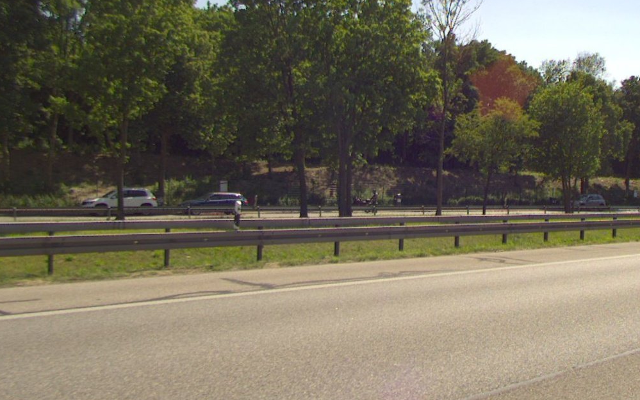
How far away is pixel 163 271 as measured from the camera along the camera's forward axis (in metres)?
12.1

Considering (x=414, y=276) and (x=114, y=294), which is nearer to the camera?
(x=114, y=294)

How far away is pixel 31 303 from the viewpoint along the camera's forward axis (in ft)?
29.4

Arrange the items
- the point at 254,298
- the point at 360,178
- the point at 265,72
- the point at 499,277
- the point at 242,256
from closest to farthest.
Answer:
the point at 254,298 < the point at 499,277 < the point at 242,256 < the point at 265,72 < the point at 360,178

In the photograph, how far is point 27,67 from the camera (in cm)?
4914

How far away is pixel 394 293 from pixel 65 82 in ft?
59.6

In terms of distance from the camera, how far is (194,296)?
9.44 meters

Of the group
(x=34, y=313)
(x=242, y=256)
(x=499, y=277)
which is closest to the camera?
(x=34, y=313)

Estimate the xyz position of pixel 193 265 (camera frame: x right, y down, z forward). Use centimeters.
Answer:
(-281, 142, 1494)

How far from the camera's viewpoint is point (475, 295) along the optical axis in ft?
29.9

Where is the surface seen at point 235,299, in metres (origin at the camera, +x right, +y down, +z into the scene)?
(-1.14, 1.33, 9.08)

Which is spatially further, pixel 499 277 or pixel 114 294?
pixel 499 277

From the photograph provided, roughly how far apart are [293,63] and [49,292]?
19.8 meters

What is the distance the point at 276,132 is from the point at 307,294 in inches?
785

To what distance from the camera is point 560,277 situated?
11002mm

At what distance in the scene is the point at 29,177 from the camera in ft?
179

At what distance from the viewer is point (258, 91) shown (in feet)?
103

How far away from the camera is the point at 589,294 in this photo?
900 centimetres

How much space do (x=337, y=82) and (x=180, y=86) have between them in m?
23.2

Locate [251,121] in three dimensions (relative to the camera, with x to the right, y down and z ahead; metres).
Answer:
(-2.99, -3.41, 29.35)

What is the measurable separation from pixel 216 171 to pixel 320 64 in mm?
37828

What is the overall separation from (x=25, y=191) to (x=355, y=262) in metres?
42.0

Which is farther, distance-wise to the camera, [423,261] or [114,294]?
[423,261]
